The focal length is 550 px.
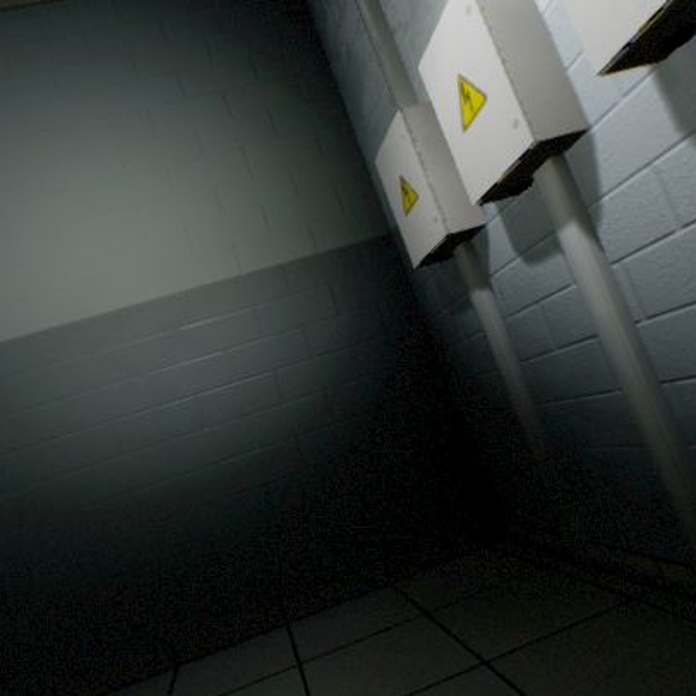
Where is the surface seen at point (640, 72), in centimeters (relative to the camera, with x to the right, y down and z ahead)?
(64, -61, 129)

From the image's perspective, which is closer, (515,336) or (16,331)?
(515,336)

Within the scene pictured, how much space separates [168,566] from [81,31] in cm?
272

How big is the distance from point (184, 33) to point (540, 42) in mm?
2146

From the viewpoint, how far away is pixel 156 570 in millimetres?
2355

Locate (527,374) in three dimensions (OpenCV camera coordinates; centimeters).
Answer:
(65, 10, 208)

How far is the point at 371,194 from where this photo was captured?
115 inches

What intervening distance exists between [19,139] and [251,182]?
3.80 feet

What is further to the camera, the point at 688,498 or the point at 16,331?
the point at 16,331

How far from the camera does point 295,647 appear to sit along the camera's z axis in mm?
2112

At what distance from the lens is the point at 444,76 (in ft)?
5.59

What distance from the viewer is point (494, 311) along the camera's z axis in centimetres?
213

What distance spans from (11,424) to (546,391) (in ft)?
7.38

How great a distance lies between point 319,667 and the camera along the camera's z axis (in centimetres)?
187

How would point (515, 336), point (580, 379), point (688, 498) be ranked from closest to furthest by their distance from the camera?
point (688, 498) → point (580, 379) → point (515, 336)

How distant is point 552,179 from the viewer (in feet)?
5.20

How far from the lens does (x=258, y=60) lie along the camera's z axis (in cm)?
293

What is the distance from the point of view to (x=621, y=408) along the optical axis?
1.67 metres

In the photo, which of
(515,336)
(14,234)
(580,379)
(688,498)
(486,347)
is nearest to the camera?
(688,498)

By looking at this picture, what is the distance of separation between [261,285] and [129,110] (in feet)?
3.73

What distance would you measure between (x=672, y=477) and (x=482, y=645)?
2.42 ft

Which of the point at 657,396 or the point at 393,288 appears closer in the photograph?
the point at 657,396

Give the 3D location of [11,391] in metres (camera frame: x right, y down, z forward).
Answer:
(-1.54, 0.20, 2.37)
